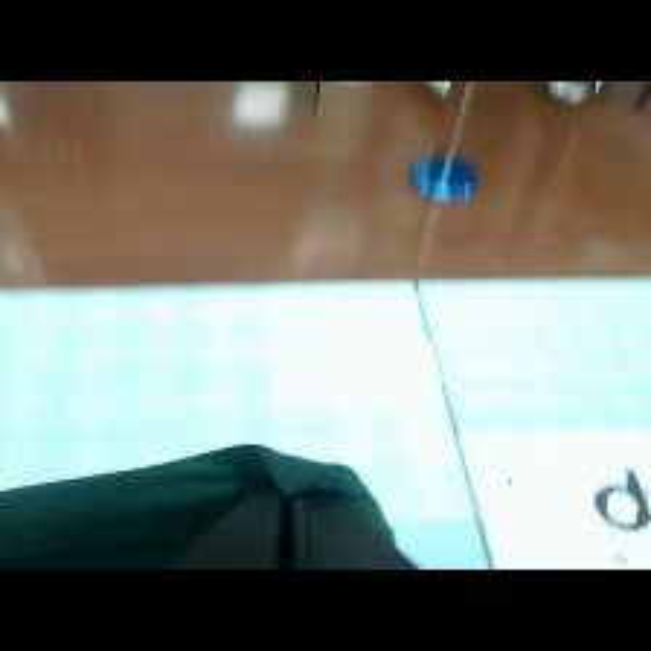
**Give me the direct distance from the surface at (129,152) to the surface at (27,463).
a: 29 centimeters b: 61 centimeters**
b

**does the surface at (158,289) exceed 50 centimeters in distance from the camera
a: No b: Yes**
b

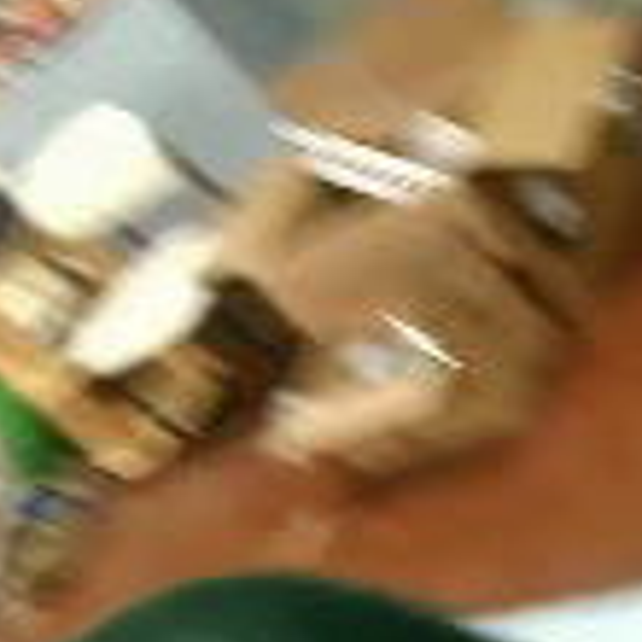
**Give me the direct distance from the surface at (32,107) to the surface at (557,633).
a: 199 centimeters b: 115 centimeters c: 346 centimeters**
c

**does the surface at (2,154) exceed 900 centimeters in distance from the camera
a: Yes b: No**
b

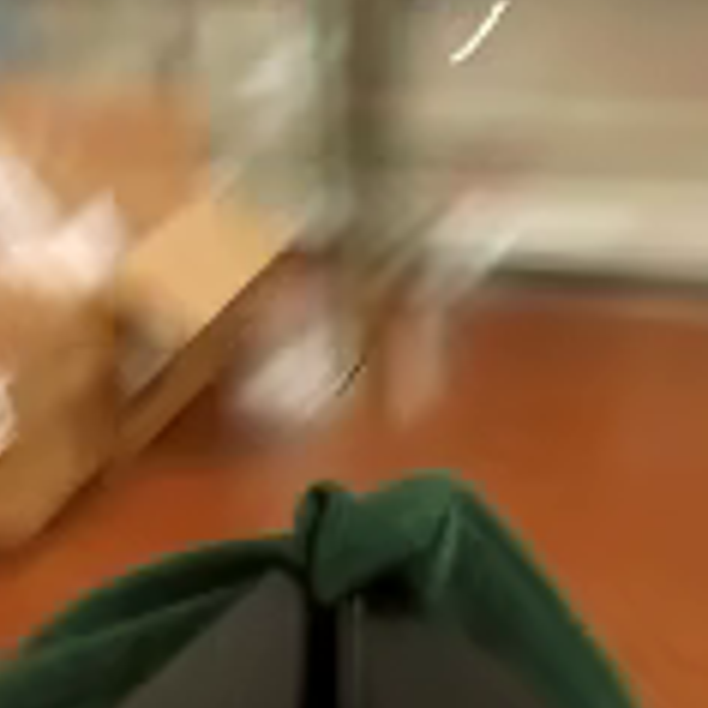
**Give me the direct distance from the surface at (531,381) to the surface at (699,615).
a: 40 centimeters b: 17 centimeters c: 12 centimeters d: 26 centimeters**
d

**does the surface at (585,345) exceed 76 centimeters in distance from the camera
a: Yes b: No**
a

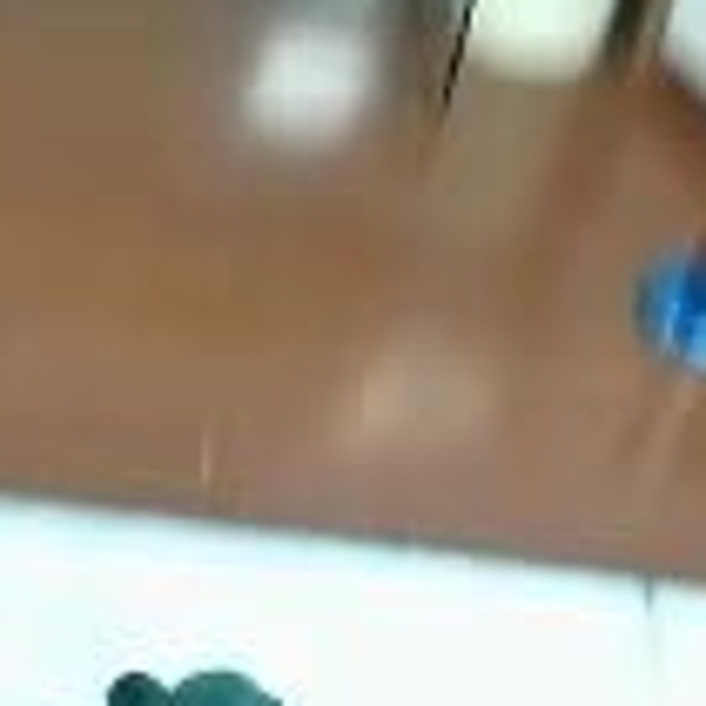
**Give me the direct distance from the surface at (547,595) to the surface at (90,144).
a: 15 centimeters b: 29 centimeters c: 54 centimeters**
c

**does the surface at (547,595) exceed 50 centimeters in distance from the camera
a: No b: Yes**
b

